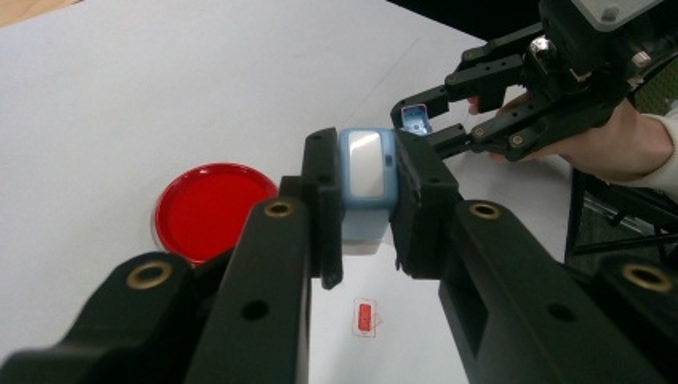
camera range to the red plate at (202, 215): 0.212 metres.
